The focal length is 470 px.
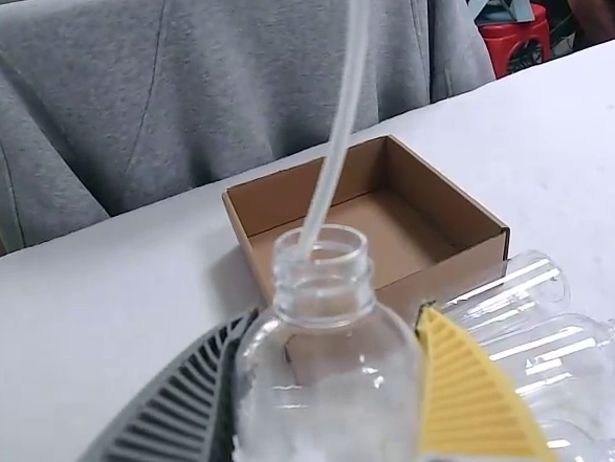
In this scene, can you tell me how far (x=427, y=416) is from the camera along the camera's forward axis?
0.09 m

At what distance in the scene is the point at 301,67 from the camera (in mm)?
451

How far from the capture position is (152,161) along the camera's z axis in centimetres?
45.8

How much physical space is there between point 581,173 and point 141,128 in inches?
15.41

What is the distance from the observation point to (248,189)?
393mm

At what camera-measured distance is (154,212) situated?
469mm

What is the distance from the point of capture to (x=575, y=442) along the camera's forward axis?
24.4 centimetres

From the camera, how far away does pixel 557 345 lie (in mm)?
289

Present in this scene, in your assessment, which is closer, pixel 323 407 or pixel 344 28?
pixel 323 407

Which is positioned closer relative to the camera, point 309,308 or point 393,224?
point 309,308

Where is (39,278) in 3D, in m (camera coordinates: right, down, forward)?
(-0.238, 0.042, 0.421)

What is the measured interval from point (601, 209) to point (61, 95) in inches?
17.67

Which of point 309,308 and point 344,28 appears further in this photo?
point 344,28

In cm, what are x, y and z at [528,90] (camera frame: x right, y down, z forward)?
(24.7, -15.7, 53.3)

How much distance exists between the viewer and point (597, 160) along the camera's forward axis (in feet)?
1.37

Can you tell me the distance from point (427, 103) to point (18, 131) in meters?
0.41

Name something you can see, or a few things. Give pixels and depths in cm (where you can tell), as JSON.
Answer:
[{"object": "spare bottles", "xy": [537, 316], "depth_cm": 30.6}, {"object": "clear plastic bottle", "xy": [322, 297]}, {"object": "cardboard box", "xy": [285, 198], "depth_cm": 40.8}]

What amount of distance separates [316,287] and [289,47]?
0.39 meters
